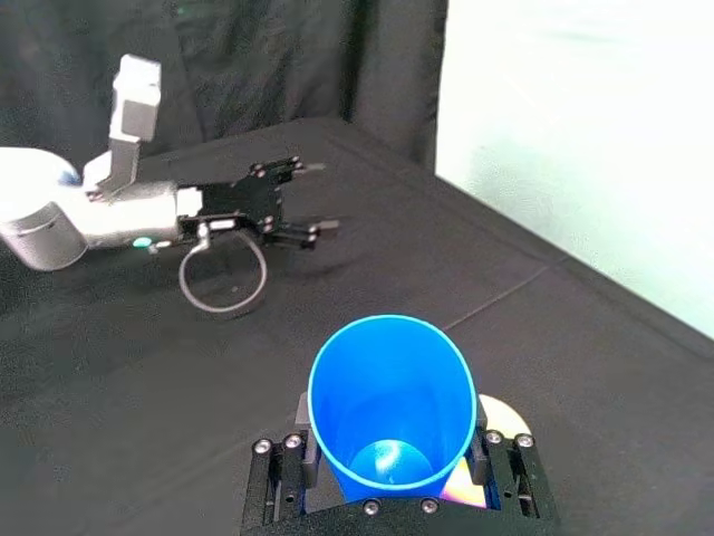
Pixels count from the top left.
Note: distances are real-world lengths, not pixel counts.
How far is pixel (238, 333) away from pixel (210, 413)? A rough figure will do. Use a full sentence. A string stretched from pixel (238, 333) to pixel (210, 413) would measure 92 millimeters.
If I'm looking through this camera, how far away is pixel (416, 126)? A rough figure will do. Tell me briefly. The distance from the camera to pixel (416, 126) is 905 millimeters.
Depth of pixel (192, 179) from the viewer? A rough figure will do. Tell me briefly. The camera sees pixel (192, 179) at a depth of 695 millimeters.
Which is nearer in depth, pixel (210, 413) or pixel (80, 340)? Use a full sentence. Weighing pixel (210, 413) against pixel (80, 340) for camera distance, the nearer is pixel (210, 413).
